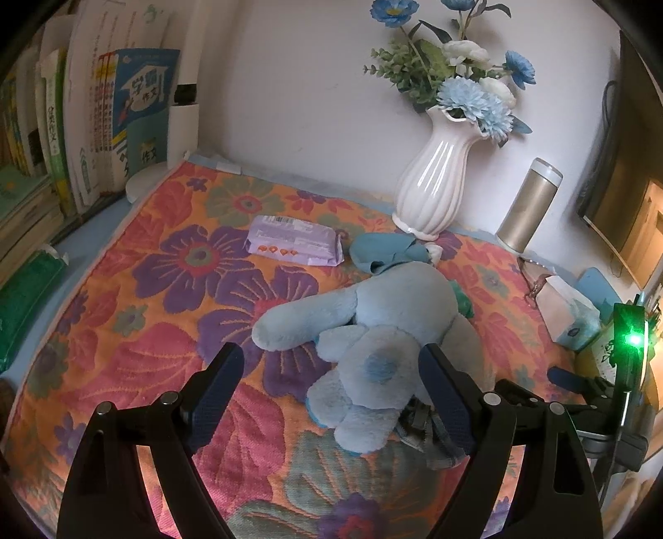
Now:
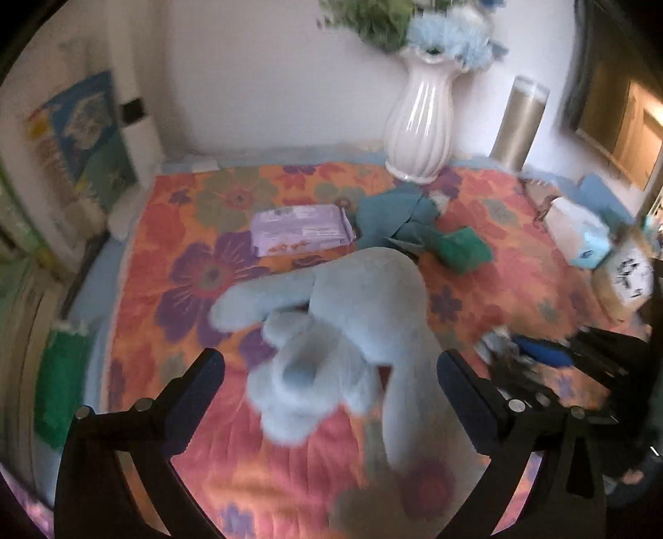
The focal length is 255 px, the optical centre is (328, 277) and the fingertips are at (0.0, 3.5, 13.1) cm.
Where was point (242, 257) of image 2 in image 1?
[232, 249]
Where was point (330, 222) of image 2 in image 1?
[323, 241]
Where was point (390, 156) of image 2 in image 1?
[398, 207]
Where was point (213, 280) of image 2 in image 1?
[199, 259]
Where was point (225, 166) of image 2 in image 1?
[245, 174]
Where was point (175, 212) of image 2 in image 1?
[188, 194]
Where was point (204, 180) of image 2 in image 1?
[223, 179]
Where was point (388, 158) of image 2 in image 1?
[396, 209]
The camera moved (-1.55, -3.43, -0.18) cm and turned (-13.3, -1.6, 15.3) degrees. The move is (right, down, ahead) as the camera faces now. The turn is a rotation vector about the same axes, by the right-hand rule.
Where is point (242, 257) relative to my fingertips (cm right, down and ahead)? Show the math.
In image 1: (232, 249)
Lens distortion: small
Without the rotation = (232, 249) rotated by (13.3, 1.6, -15.3) degrees = (224, 215)
Disparity in y = 215 - 257 = -42 px
Pixels from centre = 215 - 277 = -62 px
Depth = (focal length × move down - pixels from centre × move ahead) / disparity = (255 × (-3.43) - (-62) × (-0.18)) / (-42) = (-874.65 - 11.16) / (-42) = -885.81 / (-42) = 21.1 cm
Right of the camera ≈ -7.5 cm
Down from the camera ≈ -1.7 cm
Offset = (right, down, depth) - fingertips = (-7.5, -1.7, 21.1) - (0.0, 3.5, 13.1) = (-7.5, -5.2, 8.0) cm
Would the fingertips close on that exact spot? no
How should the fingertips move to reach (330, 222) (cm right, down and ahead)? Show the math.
In image 1: (323, 241)
Lens distortion: small
Without the rotation = (323, 241) rotated by (13.3, 1.6, -15.3) degrees = (312, 180)
Disparity in y = 180 - 222 = -42 px
Pixels from centre = 180 - 277 = -97 px
Depth = (focal length × move down - pixels from centre × move ahead) / disparity = (255 × (-3.43) - (-97) × (-0.18)) / (-42) = (-874.65 - 17.46) / (-42) = -892.11 / (-42) = 21.2 cm
Right of the camera = (x - centre x) × depth / focal length = (330 - 328) × 21.2 / 255 = 0.2 cm
Down from the camera = (y - centre y) × depth / focal length = (222 - 277) × 21.2 / 255 = -4.6 cm
Offset = (right, down, depth) - fingertips = (0.2, -4.6, 21.2) - (0.0, 3.5, 13.1) = (0.2, -8.1, 8.1) cm
Would the fingertips close on that exact spot? no
